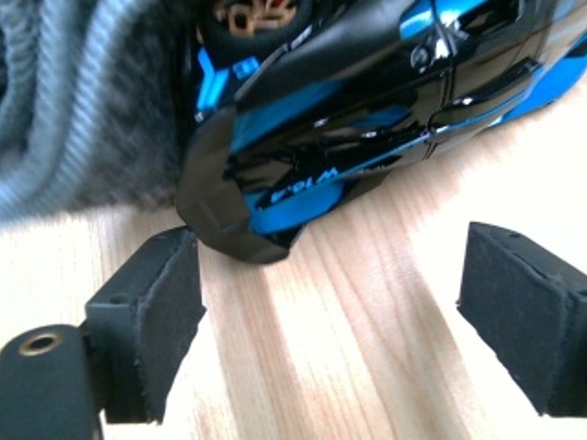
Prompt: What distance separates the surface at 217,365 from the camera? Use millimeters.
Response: 114 millimeters or so.

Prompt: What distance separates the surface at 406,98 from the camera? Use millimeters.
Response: 89 millimeters or so.

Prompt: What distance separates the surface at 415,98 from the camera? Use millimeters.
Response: 90 millimeters or so.

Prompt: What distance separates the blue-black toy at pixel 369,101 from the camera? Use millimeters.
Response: 87 millimeters or so.

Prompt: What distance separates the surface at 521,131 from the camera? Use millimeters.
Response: 135 millimeters or so.

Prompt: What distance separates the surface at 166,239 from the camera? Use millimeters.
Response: 88 millimeters or so.

